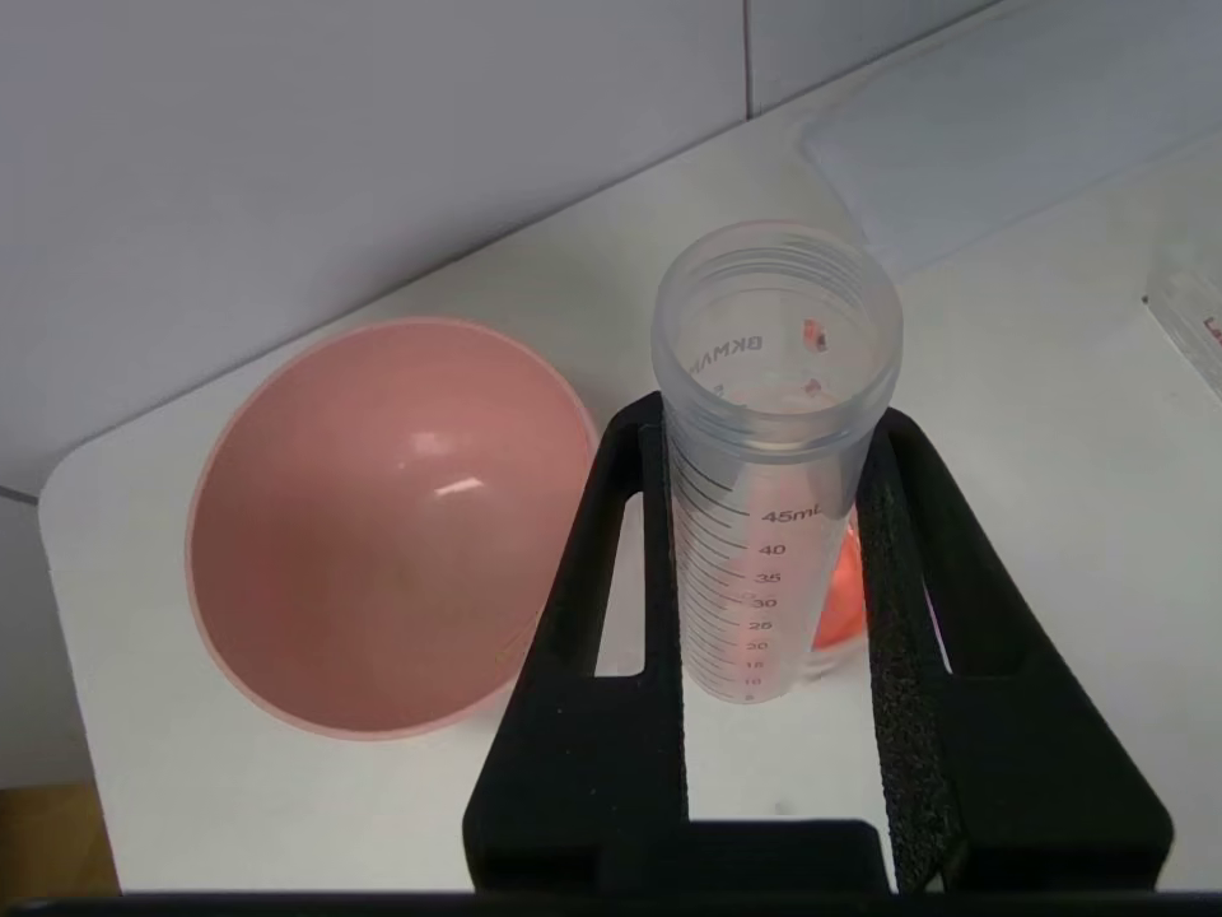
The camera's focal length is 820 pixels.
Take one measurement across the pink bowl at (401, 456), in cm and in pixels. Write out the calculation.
Real size ~ 14.7 cm
Edge pixels: (309, 727), (448, 320)
Size in pixels = sqrt((448 - 309)**2 + (727 - 320)**2) = 430 px
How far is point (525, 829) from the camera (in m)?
0.066
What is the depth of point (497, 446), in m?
0.350
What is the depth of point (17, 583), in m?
0.463
